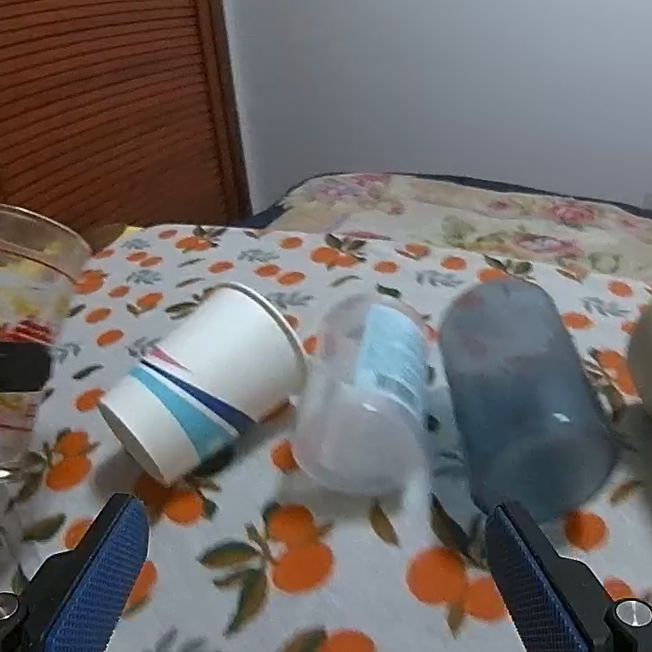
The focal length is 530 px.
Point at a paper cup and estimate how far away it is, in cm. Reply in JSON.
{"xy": [233, 360], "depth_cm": 23.3}
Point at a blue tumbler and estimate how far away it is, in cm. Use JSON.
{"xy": [536, 429], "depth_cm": 17.6}
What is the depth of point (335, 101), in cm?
210.8
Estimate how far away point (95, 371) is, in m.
0.324
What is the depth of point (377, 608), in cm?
18.4
